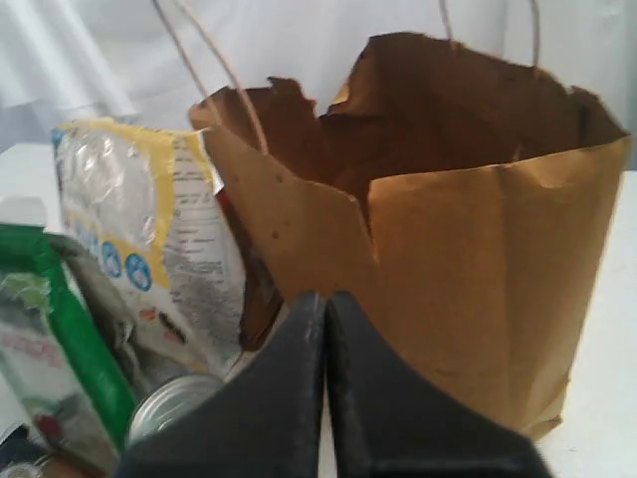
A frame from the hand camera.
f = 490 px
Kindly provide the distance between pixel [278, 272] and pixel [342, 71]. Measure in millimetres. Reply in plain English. It comes to 572 millimeters.
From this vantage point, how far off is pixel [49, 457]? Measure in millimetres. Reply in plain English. Its depth is about 430 millimeters.
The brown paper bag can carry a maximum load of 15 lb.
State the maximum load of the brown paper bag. The brown paper bag can carry a maximum load of 15 lb.
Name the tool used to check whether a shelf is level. A spirit level is used to check whether a shelf is level.
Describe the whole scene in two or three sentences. A brown paper bag stands open on a white surface, taking up much of the view. To its left are a white and yellow package, a green package and a round, metallic-looking can top. A dark, pointed gripper part reaches up from the bottom edge, and the background is pale.
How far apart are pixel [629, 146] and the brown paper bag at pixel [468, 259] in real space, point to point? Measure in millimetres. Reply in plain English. Roughly 95 millimeters in a straight line.
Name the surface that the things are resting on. A white surface, like a tabletop.
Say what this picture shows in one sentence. An open brown paper bag with string-like handles stands on a white surface beside some colourful packages and a can-like object, with a dark gripper part in the foreground.
